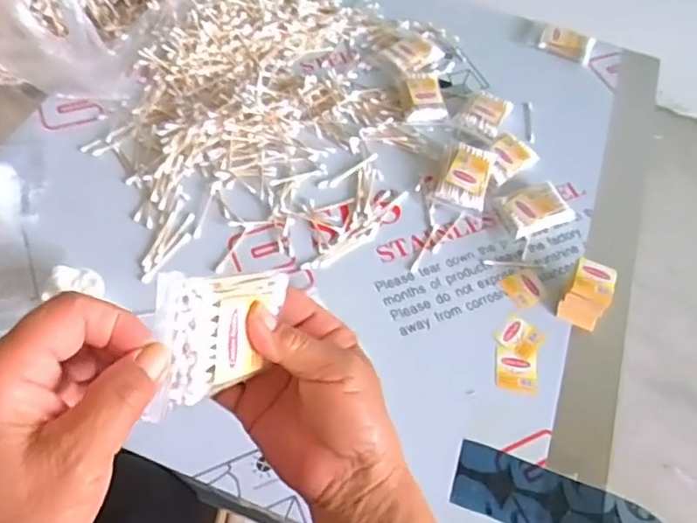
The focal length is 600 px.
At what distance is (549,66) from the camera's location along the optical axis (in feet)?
2.763

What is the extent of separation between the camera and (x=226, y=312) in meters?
0.281

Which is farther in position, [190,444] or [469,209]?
[469,209]

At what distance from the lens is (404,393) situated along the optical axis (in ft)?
1.888

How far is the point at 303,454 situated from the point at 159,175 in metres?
0.452

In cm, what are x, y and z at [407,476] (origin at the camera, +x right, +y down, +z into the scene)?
(3.0, 10.9, 30.6)

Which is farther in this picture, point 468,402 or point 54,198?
point 54,198

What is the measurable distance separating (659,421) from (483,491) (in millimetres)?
722

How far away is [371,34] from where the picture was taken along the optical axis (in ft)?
2.777

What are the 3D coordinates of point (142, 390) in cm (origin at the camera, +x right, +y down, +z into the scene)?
(-8.0, 5.0, 23.5)

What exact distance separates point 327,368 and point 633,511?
0.389m

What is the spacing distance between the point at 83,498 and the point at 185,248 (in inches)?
17.40

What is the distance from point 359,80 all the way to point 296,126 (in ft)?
0.407

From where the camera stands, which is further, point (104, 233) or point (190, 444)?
point (104, 233)

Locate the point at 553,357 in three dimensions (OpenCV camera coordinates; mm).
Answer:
(207, 97, 608)

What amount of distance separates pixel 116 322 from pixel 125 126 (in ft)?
1.739

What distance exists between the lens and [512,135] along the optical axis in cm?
74.1

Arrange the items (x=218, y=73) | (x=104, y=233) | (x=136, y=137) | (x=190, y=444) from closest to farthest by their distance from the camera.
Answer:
1. (x=190, y=444)
2. (x=104, y=233)
3. (x=136, y=137)
4. (x=218, y=73)

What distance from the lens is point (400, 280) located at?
642 millimetres

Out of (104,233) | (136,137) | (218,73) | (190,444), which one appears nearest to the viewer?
(190,444)

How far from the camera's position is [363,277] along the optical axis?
2.095 ft

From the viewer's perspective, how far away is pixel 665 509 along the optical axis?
1003 mm

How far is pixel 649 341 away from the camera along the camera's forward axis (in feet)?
3.818
